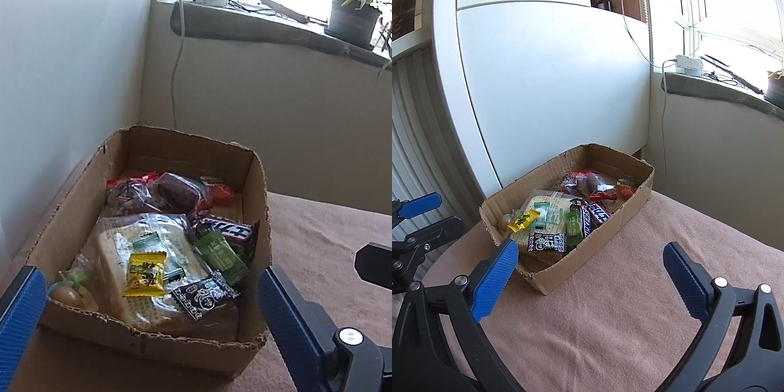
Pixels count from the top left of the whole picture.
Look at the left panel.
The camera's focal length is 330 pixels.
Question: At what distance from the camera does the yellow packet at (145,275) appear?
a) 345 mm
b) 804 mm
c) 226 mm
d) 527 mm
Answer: c) 226 mm

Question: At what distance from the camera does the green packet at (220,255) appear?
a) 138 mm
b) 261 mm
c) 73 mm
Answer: b) 261 mm

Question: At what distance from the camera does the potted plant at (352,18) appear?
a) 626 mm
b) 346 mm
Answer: a) 626 mm

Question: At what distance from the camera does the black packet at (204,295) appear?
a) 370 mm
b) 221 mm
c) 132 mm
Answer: b) 221 mm

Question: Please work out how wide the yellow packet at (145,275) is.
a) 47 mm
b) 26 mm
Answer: b) 26 mm

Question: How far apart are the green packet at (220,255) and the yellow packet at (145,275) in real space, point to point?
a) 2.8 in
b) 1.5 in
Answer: a) 2.8 in

